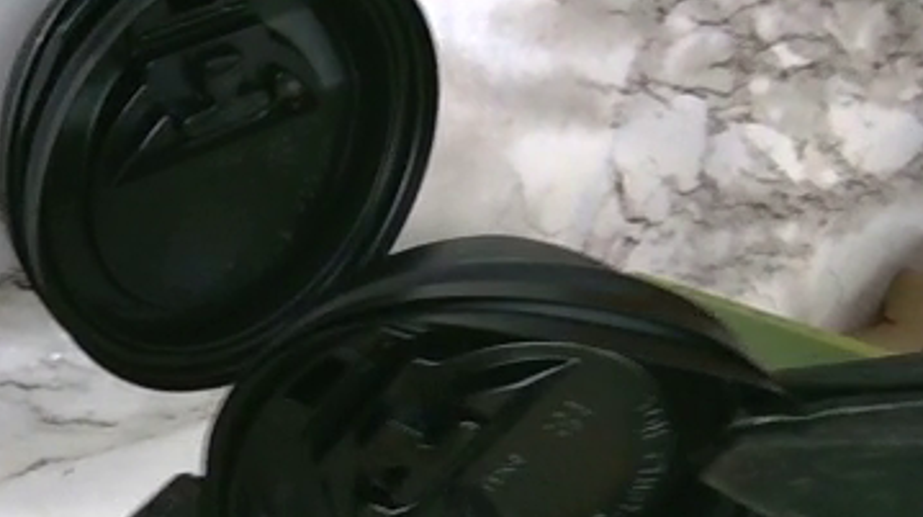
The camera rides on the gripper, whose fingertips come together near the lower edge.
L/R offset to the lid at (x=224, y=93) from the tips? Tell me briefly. Approximately 21mm left.
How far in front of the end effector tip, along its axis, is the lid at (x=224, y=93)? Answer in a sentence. I'd say 79mm.
